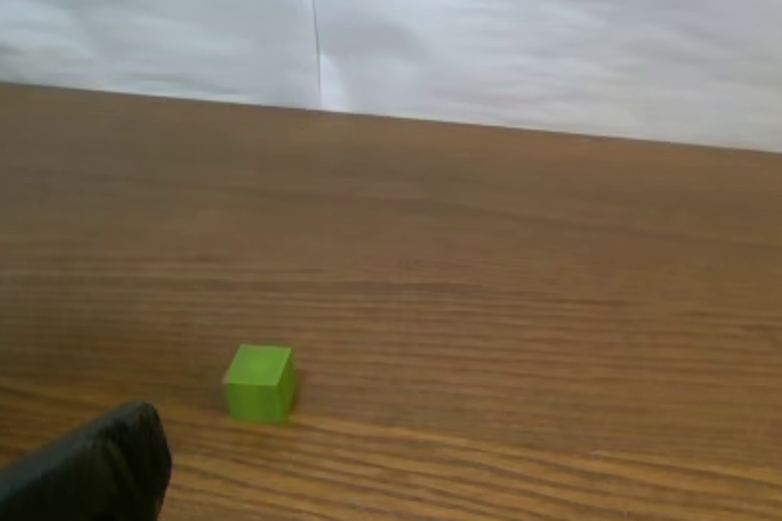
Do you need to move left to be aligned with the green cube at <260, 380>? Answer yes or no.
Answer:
yes
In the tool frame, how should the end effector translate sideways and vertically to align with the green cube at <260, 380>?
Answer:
10.8 centimeters left, 13.0 centimeters down
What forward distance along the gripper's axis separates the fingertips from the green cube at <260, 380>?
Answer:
16.5 centimeters
